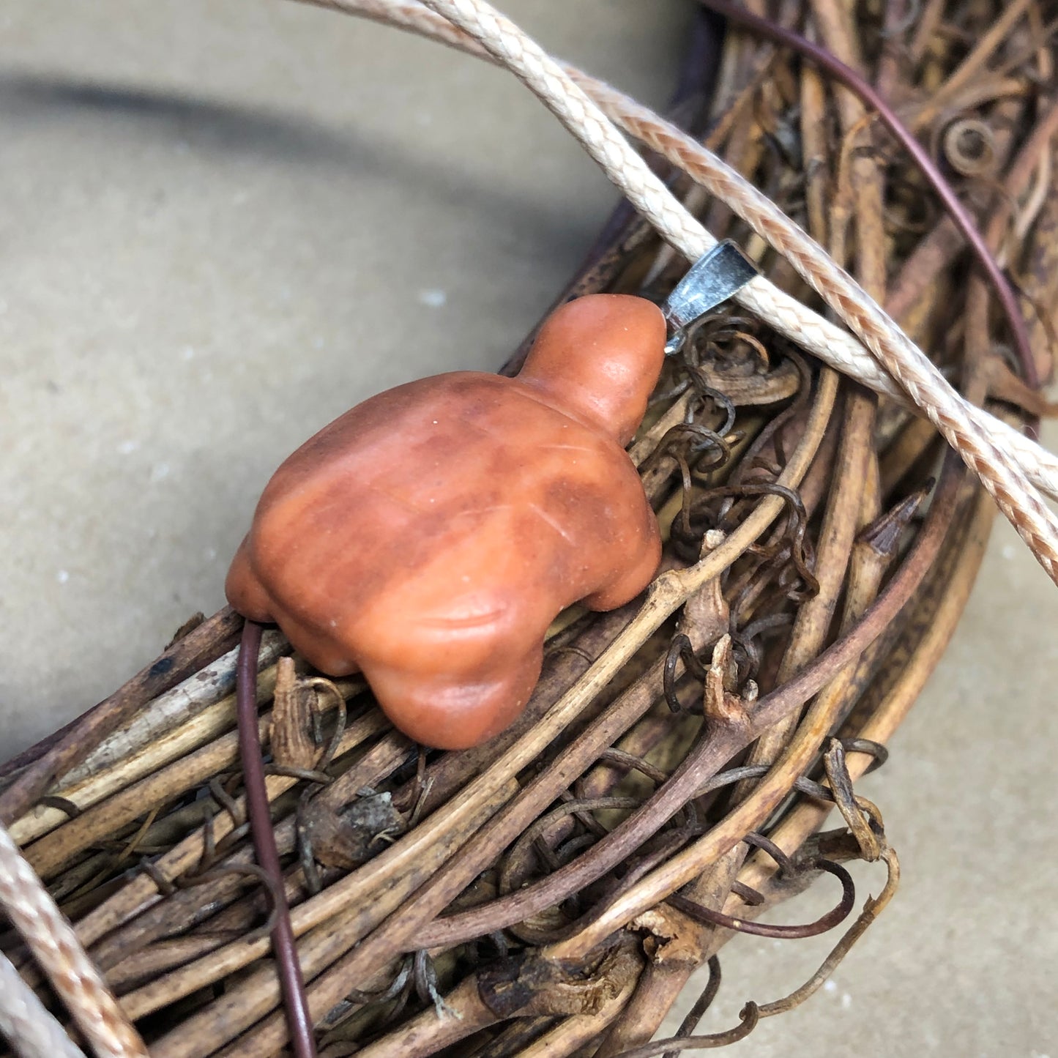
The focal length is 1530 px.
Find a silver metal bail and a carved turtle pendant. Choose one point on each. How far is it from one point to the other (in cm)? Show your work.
Silver metal bail: at (705, 289), depth ≈ 9.0 cm
Carved turtle pendant: at (463, 523), depth ≈ 7.7 cm
Gap in the image plane ≈ 2.0 cm
Depth gap = 9.0 − 7.7 = 1.3 cm
Straight-line distance = √(gap in the image plane² + depth gap²) = √(2.0² + 1.3²) = 2.4 cm
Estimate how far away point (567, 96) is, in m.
0.090
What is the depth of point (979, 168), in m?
0.103
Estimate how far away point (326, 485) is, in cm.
7.8
